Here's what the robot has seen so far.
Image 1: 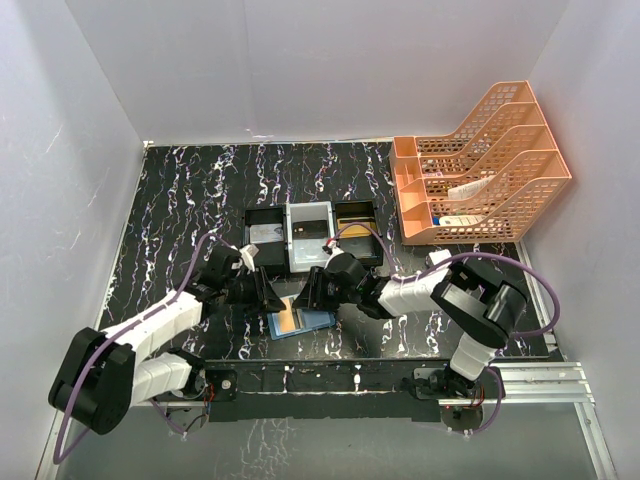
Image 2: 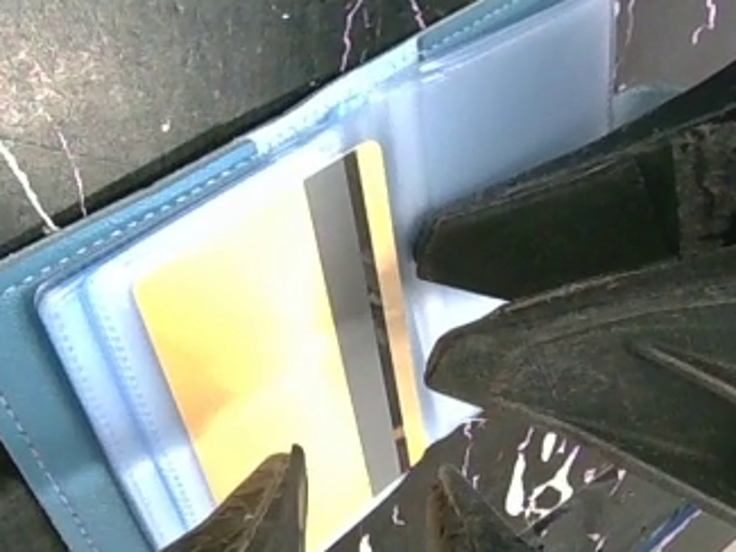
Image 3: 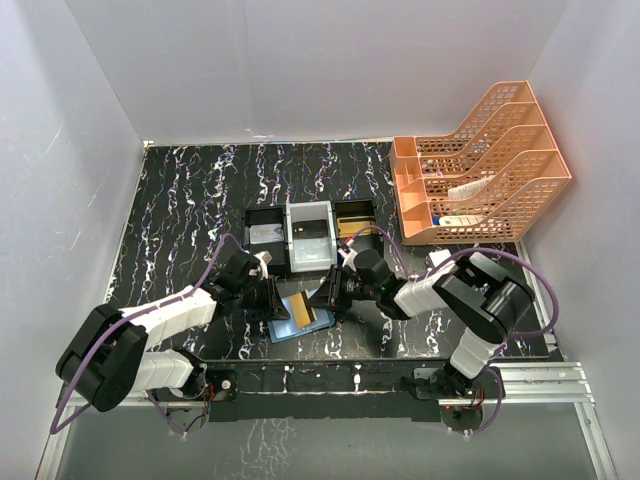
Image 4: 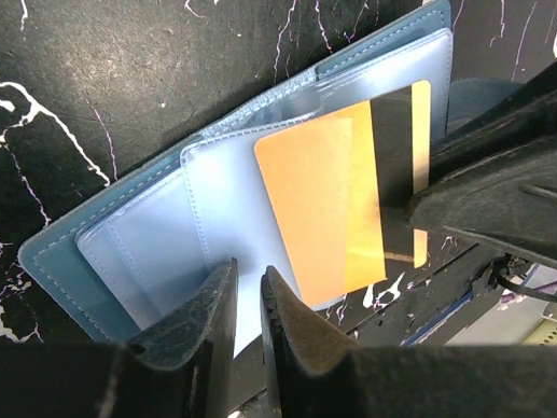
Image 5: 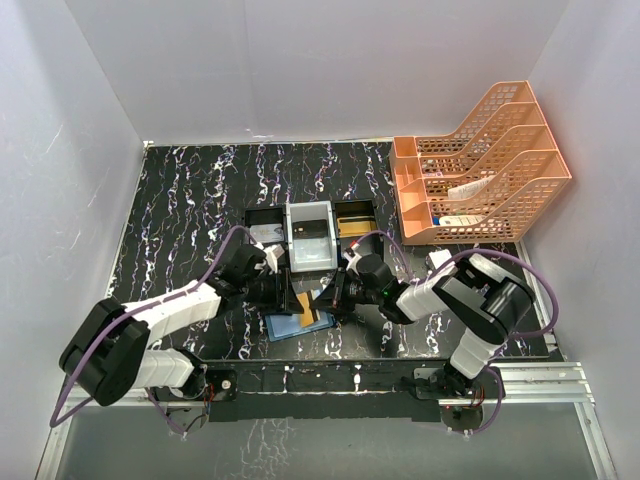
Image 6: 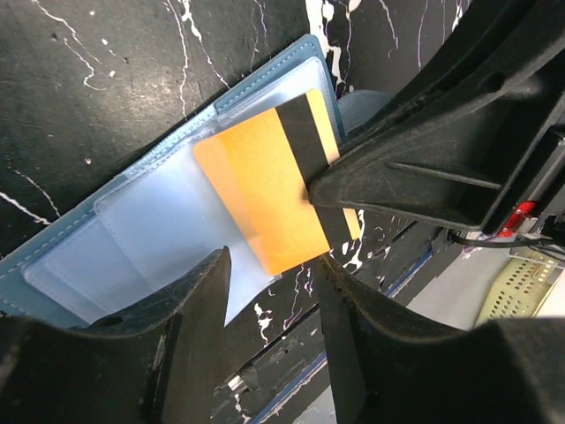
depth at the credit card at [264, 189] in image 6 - 15.0 cm
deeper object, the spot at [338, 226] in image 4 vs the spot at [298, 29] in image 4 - The spot at [338, 226] in image 4
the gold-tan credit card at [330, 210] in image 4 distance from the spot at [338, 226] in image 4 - 0.9 cm
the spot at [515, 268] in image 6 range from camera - 70.3 cm
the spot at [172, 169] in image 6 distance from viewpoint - 13.2 cm
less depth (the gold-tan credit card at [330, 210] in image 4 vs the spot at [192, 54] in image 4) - The spot at [192, 54] in image 4
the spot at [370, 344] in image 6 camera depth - 6.2 cm
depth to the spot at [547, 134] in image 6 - 12.7 cm
